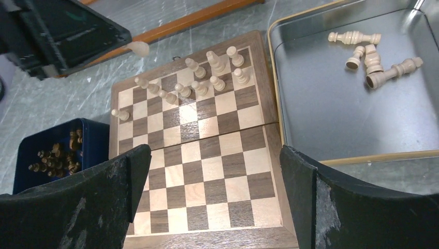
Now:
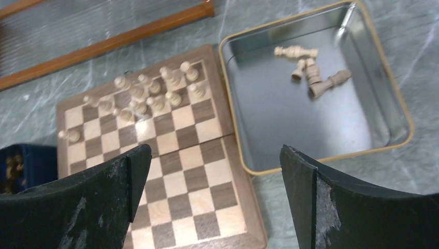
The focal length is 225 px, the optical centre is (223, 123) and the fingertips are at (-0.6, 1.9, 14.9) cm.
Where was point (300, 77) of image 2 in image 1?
[356, 66]
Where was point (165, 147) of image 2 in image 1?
[205, 131]
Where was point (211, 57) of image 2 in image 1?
[259, 44]
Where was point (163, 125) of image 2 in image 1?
[206, 110]
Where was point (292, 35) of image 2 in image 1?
[351, 19]
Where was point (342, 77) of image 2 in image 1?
[409, 66]
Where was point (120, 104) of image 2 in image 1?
[166, 88]
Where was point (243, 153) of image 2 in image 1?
[284, 143]
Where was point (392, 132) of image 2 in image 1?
out of view
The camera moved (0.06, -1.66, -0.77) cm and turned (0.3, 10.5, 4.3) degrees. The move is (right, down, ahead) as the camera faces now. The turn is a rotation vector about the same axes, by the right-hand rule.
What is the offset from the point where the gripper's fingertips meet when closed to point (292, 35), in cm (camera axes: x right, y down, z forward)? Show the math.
Match in image 1: (351, 19)
Lens distortion: small
With the camera's turn undone = (351, 19) rotated by (-0.3, -10.5, -4.3) degrees = (294, 21)
Disparity in y = 21 - 35 = -14 px
Pixels from centre = 21 - 123 = -102 px
Depth = (focal length × move down - pixels from centre × move ahead) / disparity = (225 × (-1.66) - (-102) × (-0.77)) / (-14) = (-373.5 - 78.54) / (-14) = -452.04 / (-14) = 32.3 cm
Right of the camera = (x - centre x) × depth / focal length = (292 - 223) × 32.3 / 225 = 9.9 cm
Down from the camera = (y - centre y) × depth / focal length = (35 - 123) × 32.3 / 225 = -12.6 cm
From the fingertips = (right, down, depth) - fingertips = (9.9, -12.6, 32.3) - (-0.6, 1.9, 14.9) = (10.5, -14.5, 17.4) cm
Would closing now pinch that exact spot? no
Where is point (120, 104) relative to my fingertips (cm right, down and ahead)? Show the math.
Match in image 1: (166, 88)
Lens distortion: small
With the camera's turn undone = (166, 88) rotated by (-0.3, -10.5, -4.3) degrees = (117, 93)
Disparity in y = 93 - 104 = -11 px
Pixels from centre = 93 - 123 = -30 px
Depth = (focal length × move down - pixels from centre × move ahead) / disparity = (225 × (-1.66) - (-30) × (-0.77)) / (-11) = (-373.5 - 23.1) / (-11) = -396.6 / (-11) = 36.1 cm
Right of the camera ≈ -16.7 cm
Down from the camera ≈ -3.0 cm
From the fingertips = (right, down, depth) - fingertips = (-16.7, -3.0, 36.1) - (-0.6, 1.9, 14.9) = (-16.1, -4.9, 21.2) cm
Would closing now pinch that exact spot? no
